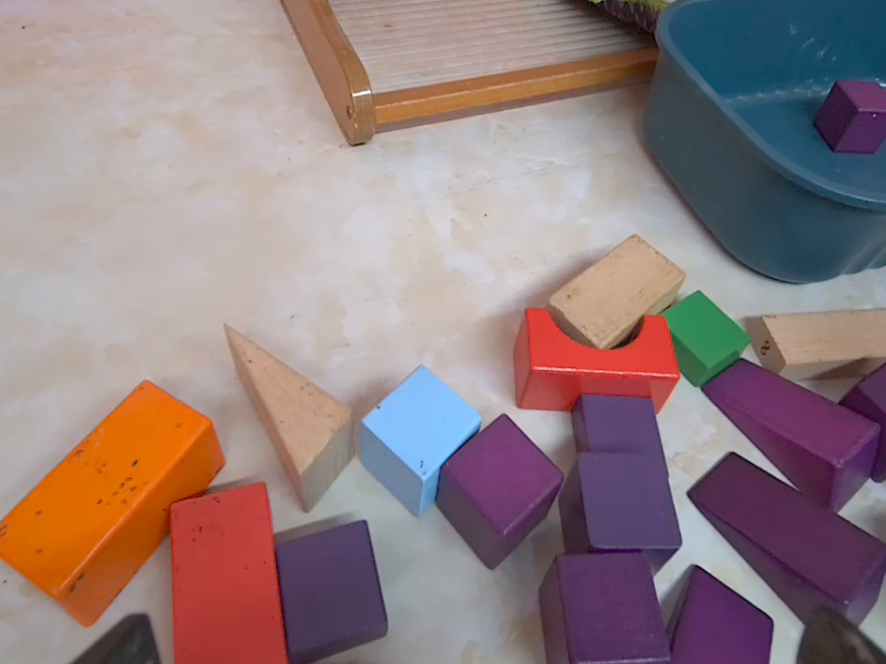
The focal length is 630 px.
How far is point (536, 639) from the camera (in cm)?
20.0
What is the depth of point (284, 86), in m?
0.370
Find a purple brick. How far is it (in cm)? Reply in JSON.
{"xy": [816, 440], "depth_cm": 23.4}
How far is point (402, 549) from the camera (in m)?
0.213
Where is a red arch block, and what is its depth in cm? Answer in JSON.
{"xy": [560, 370], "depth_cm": 23.4}
